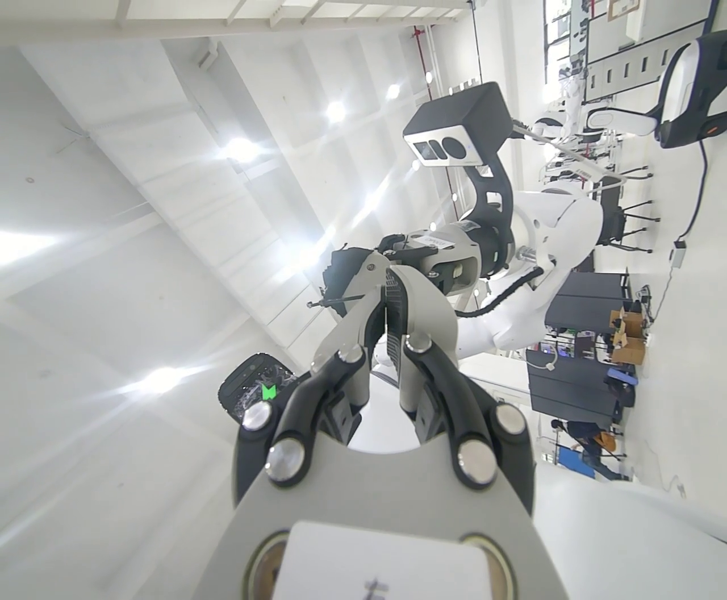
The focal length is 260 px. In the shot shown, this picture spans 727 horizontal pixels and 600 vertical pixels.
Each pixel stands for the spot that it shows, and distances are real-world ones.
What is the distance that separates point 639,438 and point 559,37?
26.518ft

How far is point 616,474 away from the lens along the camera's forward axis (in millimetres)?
4297

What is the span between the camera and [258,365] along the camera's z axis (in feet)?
2.082

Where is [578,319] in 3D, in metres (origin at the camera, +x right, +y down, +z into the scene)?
(3.407, 0.684, 4.461)

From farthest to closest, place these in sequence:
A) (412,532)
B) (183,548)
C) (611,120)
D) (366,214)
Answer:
(366,214) → (183,548) → (611,120) → (412,532)

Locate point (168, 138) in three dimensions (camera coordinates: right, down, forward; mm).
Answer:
(-2978, -1945, 3472)

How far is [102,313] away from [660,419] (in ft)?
22.586

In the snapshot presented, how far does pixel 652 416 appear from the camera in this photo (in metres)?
3.051

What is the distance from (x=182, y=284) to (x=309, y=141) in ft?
11.280

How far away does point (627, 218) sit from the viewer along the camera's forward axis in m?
3.856

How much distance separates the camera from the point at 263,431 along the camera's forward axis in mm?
67

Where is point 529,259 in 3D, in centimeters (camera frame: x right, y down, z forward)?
(12.6, -1.8, 22.1)

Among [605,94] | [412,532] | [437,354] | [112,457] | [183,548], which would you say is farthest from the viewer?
[183,548]

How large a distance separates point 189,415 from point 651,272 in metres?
6.763

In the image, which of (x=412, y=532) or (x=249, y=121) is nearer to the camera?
(x=412, y=532)

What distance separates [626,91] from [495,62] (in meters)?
5.603

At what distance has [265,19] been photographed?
442.6cm

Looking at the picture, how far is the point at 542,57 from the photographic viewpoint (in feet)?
19.910

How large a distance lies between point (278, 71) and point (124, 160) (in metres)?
2.957

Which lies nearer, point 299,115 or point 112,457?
point 112,457

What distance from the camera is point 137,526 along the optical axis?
3.369 m

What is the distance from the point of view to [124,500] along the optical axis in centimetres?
329.4

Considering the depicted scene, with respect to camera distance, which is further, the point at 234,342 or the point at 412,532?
the point at 234,342
